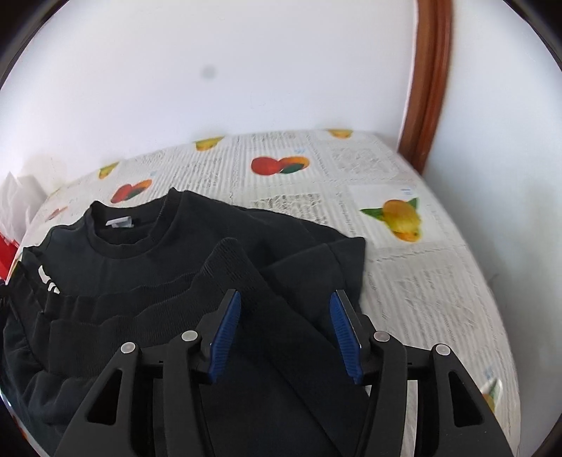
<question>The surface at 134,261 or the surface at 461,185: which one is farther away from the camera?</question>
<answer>the surface at 461,185</answer>
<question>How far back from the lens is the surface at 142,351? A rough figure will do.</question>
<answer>roughly 0.06m</answer>
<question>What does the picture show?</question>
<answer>A rumpled dark garment lies on a table with a light, fruit-patterned cover, with black gripper fingers in the foreground.</answer>
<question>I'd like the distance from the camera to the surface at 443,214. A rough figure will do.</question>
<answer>roughly 0.24m</answer>
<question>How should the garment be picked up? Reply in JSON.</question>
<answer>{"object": "dark garment", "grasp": "pinch a raised fold of fabric", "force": "gentle", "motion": "lift slowly so it does not drag the table cover"}</answer>
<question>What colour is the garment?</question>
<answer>Black</answer>
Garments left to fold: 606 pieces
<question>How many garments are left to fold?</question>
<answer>There are 606 pieces left to fold.</answer>
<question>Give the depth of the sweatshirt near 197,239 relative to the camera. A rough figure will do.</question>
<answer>roughly 0.19m</answer>
